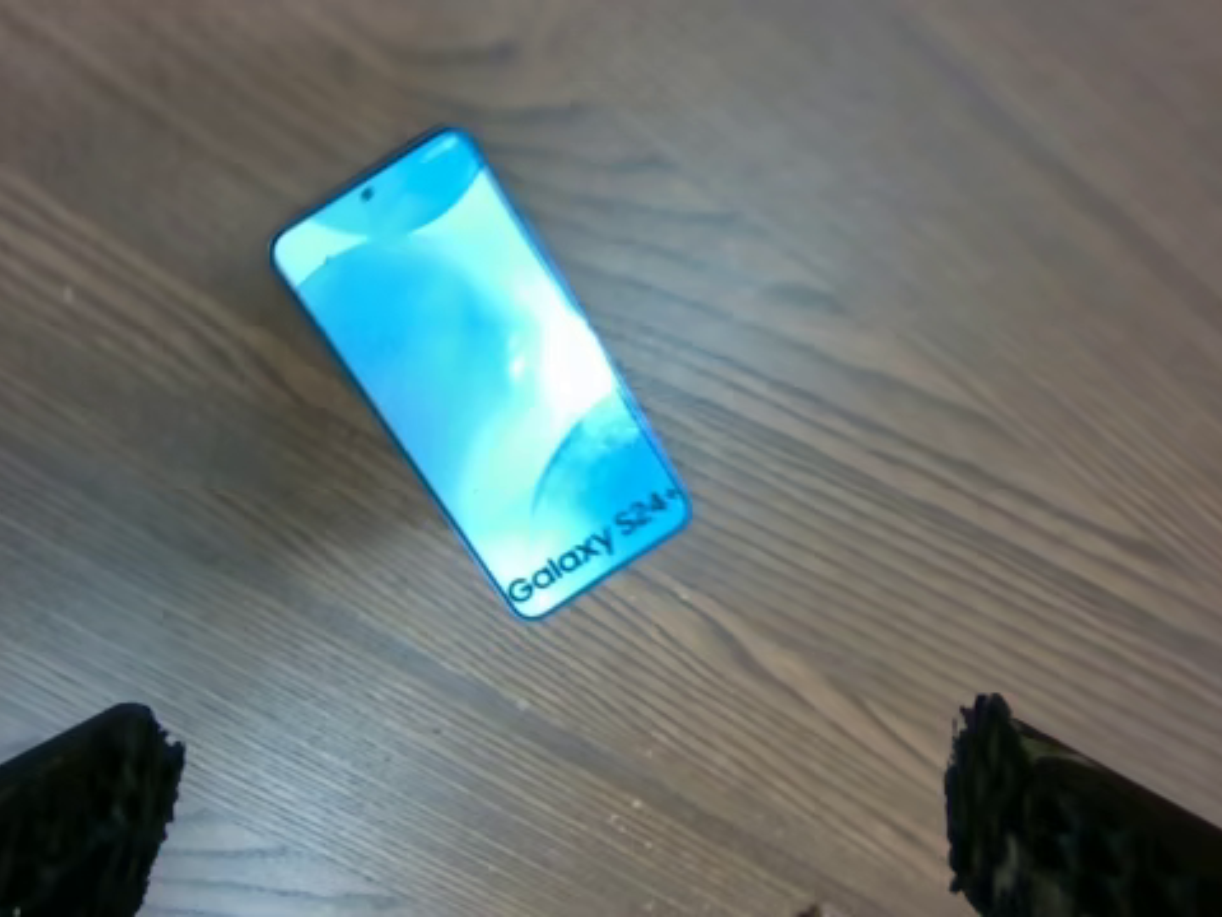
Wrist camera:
How wide do my fingers need to spread to hold the phone at (426,281)?
7.4 cm
distance camera the phone at (426,281)
26.4 cm
What is the maximum extent of the phone at (426,281)?
15.5 cm
